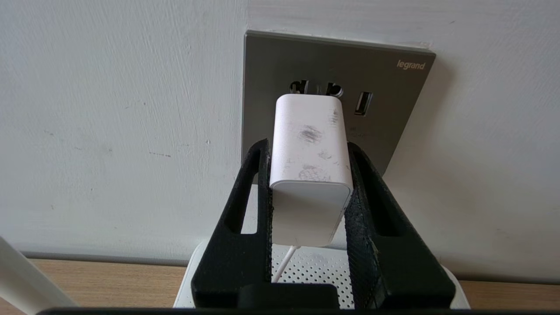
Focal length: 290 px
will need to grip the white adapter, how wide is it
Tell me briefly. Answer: The white adapter has a width of 2.8 centimetres.
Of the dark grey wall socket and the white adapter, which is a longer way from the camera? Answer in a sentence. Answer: Comparing the white adapter and the dark grey wall socket, the more distant object is the dark grey wall socket.
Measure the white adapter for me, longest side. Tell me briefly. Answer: At its longest, the white adapter measures roughly 6.6 centimetres.
